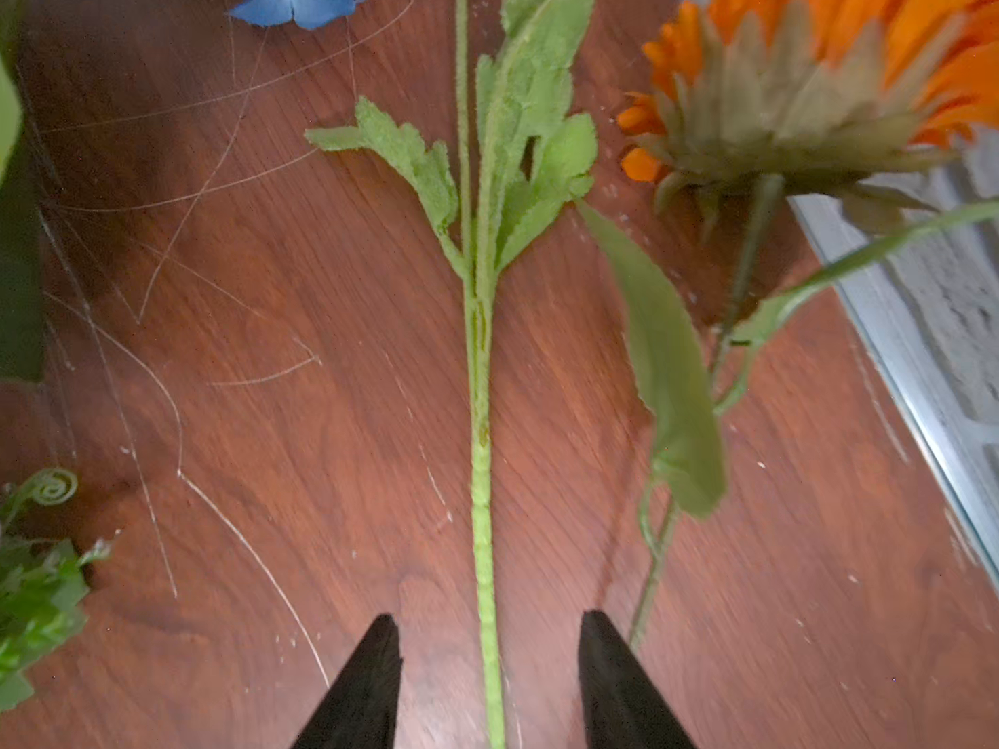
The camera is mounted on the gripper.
[INFO] the orange flower at (852, 87) side relative to gripper (left/right): Right.
[INFO] fingertips to the green stem at (482, 474) along approach axis: 3 inches.
[INFO] Vertical direction from the tool axis to the orange flower at (852, 87) in wrist view: Up.
[INFO] fingers to the orange flower at (852, 87) forward along the tool axis: 3 inches.
